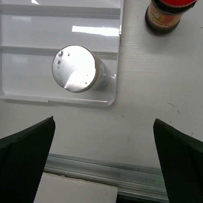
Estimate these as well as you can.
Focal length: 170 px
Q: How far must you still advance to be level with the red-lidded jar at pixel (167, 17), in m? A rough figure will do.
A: 0.18 m
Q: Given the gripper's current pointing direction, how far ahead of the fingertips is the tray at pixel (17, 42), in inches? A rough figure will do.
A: 10 in
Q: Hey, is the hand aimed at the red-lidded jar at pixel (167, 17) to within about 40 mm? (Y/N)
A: N
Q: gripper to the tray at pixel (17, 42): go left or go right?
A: left
